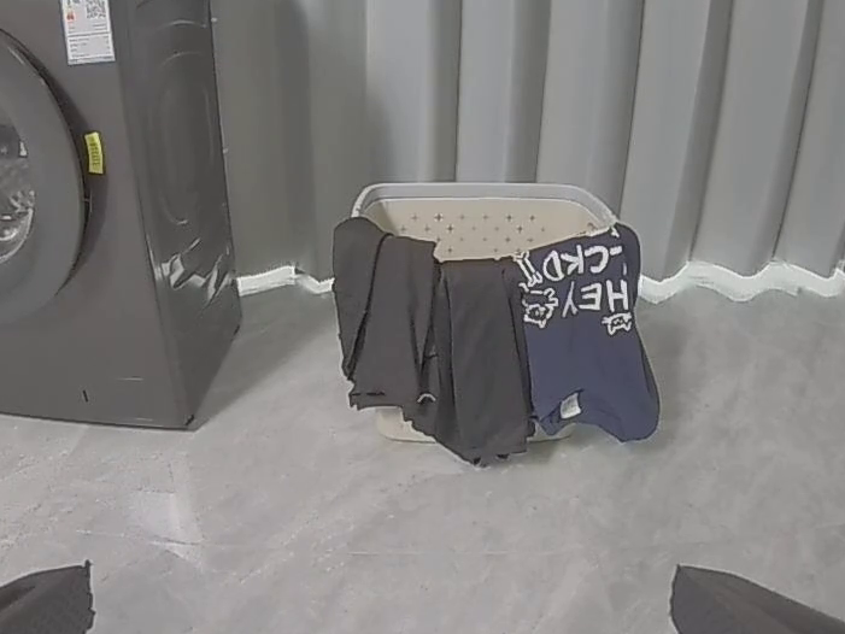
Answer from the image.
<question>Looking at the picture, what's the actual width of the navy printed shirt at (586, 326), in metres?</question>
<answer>0.154 metres</answer>
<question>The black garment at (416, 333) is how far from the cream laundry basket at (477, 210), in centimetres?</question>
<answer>32.2 centimetres</answer>
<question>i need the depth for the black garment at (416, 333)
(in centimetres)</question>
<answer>80.8 centimetres</answer>
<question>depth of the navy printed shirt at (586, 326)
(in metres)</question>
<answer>0.807 metres</answer>
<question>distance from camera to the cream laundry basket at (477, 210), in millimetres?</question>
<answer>1047 millimetres</answer>
